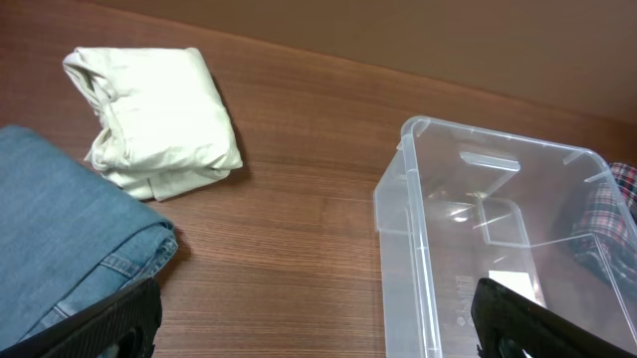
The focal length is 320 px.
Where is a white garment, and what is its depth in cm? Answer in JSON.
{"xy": [164, 152], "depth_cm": 34.3}
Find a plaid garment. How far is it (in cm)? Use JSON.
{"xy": [602, 223], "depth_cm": 36.8}
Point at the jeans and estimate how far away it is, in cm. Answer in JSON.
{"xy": [87, 242], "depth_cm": 30.1}
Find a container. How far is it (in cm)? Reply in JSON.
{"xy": [501, 205], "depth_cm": 49.1}
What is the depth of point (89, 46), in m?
0.469
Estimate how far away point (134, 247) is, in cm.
30.6
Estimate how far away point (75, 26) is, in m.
0.479
